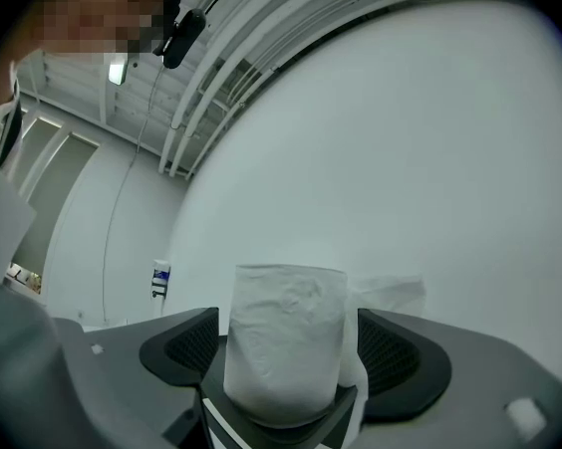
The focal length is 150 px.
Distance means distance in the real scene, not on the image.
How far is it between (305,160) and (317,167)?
3.5 cm

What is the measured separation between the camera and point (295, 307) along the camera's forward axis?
0.065 meters

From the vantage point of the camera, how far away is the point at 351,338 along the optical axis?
0.328 feet

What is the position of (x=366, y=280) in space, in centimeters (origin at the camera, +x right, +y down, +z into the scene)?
(7.3, 4.8, 11.4)

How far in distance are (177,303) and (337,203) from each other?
0.708 meters

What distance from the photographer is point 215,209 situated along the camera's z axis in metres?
0.487

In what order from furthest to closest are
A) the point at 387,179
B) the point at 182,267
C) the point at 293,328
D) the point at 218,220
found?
the point at 182,267, the point at 218,220, the point at 387,179, the point at 293,328

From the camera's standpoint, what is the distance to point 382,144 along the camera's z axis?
0.466 feet

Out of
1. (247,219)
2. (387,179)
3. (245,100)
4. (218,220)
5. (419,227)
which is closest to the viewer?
(419,227)

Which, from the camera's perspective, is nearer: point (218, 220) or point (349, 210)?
point (349, 210)

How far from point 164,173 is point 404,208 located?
102.78 inches

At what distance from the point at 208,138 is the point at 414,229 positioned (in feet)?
6.742

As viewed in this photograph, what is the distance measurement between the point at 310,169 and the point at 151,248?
215.1 cm

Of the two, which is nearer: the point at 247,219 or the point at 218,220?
the point at 247,219

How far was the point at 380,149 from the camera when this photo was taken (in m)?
0.142

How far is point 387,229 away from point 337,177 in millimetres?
89

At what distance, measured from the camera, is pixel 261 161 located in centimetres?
35.3

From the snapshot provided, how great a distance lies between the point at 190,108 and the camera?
118.5cm

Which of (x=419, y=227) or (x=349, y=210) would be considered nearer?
(x=419, y=227)

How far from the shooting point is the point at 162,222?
1718 millimetres

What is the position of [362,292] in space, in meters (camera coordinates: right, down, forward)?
(0.069, 0.058, 0.112)

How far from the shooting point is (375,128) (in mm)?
154

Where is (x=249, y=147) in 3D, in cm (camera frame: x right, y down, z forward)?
(-10.7, -26.0, 47.9)
